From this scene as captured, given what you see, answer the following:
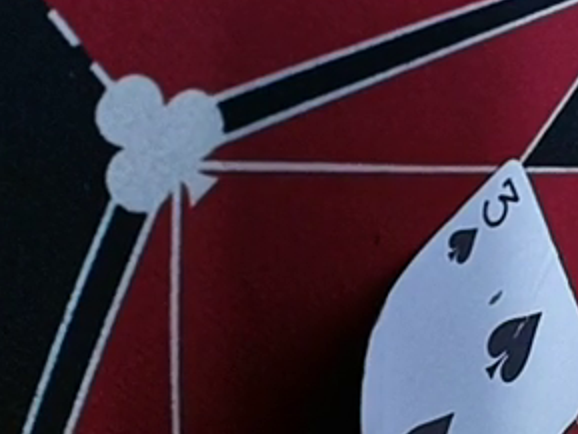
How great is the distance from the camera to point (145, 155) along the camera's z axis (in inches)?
3.07

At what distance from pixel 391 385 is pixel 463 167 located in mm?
35

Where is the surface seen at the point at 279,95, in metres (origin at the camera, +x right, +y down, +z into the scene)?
(-0.001, -0.015, 0.085)

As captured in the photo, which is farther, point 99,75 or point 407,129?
point 407,129

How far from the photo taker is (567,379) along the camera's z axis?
0.126 m

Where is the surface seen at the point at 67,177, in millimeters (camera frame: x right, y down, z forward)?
(-25, -4, 74)

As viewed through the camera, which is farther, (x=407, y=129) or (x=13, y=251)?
(x=407, y=129)

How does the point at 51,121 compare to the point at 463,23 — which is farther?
the point at 463,23

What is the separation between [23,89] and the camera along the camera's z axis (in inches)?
2.74

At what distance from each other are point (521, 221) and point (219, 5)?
6.3 centimetres

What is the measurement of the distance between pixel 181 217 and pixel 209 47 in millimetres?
21

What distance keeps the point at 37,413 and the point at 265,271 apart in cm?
3.4

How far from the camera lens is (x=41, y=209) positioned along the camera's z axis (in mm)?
73

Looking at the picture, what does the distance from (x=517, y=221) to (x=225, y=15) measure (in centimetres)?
6.1

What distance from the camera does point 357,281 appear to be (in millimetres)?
96

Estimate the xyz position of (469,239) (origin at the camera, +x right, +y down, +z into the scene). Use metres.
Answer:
(0.028, 0.004, 0.106)

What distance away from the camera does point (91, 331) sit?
0.255ft

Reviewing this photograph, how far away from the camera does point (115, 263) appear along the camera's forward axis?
0.256 ft

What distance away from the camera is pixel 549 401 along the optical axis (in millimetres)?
123

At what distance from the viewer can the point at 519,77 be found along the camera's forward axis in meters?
0.107
